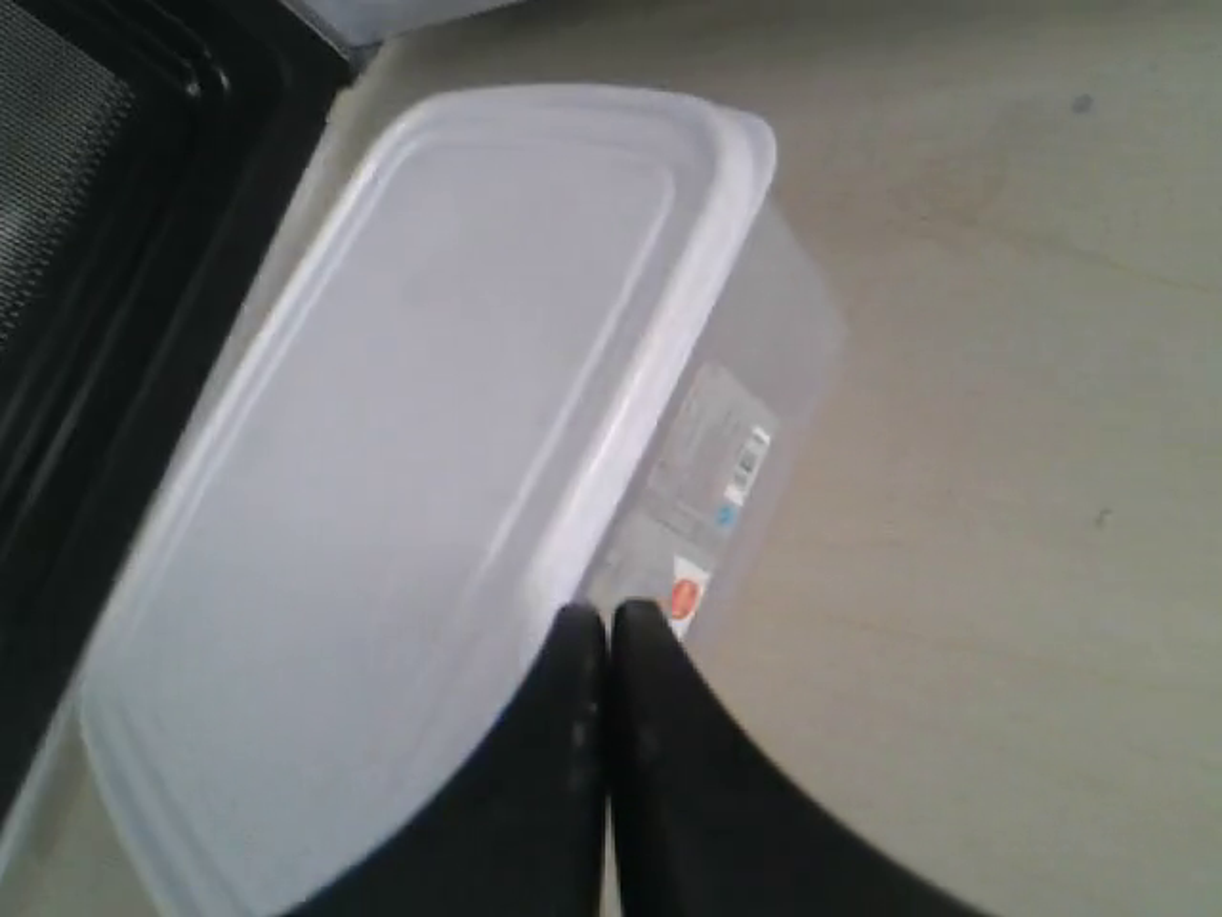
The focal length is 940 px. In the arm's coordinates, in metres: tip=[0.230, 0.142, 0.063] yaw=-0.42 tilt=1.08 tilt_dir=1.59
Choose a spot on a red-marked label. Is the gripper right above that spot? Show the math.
Red-marked label: at (684, 595)
Spot straight below the gripper: (870, 784)
Offset right in the image ≈ -0.025 m
Offset up in the image ≈ 0.036 m
Image right, in the arm's axes = (cos(yaw), sin(yaw)) = (cos(-0.42), sin(-0.42)) = (0.913, -0.408)
Image up, in the arm's axes = (-sin(yaw), cos(yaw)) = (0.408, 0.913)
Move = offset right × image right + offset up × image up = -0.025 × (0.913, -0.408) + 0.036 × (0.408, 0.913) = (-0.008, 0.043) m
New position = tip + move = (0.230, 0.142) + (-0.008, 0.043) = (0.222, 0.185) m
Length of the move = √((-0.008)² + 0.043²) = 0.044 m
Lined up (within 0.02 m)? 0.044 ≥ 0.02, so no
